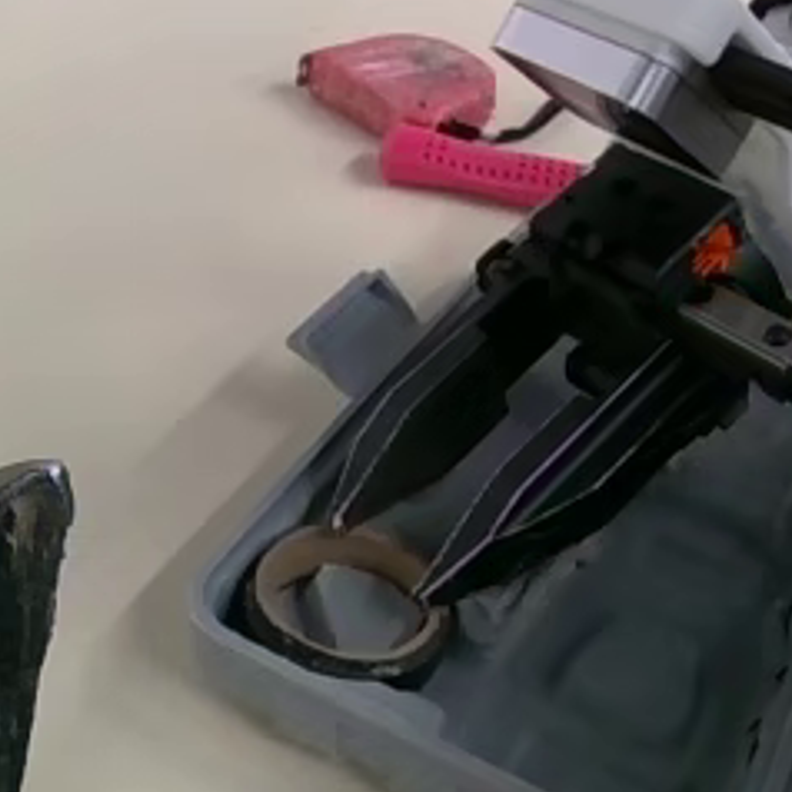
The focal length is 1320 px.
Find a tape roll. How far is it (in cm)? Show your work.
Position in the image: (304, 550)
Edges: (247, 591), (452, 617)
Apparent size = sqrt((452 - 247)**2 + (617 - 591)**2) = 207 px
Real size ~ 4.1 cm
Distance = focal length * real size / apparent size = 1320 * 4.1 / 207 = 26.1 cm
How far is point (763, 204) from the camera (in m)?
0.257
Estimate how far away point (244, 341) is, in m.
0.347
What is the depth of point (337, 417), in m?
0.294
